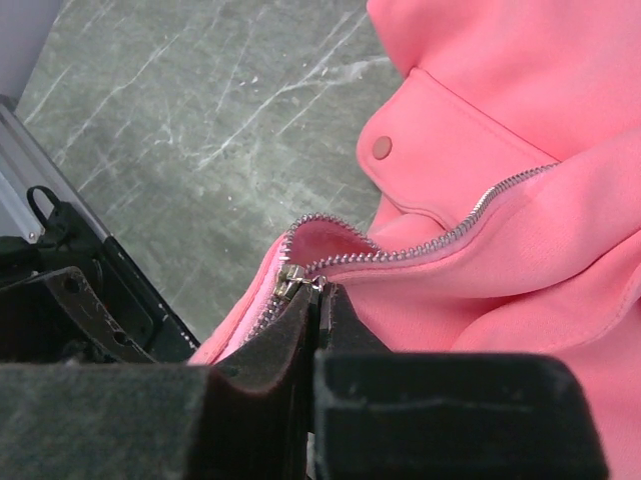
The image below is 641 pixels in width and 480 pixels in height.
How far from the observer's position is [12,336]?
18.2 centimetres

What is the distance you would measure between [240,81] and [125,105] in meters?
0.149

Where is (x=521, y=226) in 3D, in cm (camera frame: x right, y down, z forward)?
(7.9, -0.5, 16.6)

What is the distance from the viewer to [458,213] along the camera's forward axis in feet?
0.760

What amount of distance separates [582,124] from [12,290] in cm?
26.3

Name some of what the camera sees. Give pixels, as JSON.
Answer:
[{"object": "jacket", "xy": [562, 150]}]

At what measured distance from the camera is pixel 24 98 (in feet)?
1.785

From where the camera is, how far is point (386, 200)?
280 millimetres

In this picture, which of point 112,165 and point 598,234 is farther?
point 112,165

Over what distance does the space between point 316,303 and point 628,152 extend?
0.444 ft

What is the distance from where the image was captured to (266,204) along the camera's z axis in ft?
1.171

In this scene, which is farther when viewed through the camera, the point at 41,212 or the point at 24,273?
the point at 41,212

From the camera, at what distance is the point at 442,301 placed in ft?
0.581

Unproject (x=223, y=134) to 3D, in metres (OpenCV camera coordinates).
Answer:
(-0.084, -0.092, 0.383)

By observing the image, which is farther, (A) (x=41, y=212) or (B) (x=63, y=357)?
(A) (x=41, y=212)

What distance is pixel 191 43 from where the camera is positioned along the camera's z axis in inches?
16.05

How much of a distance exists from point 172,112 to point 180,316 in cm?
19.1

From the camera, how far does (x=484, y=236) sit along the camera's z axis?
16.3cm
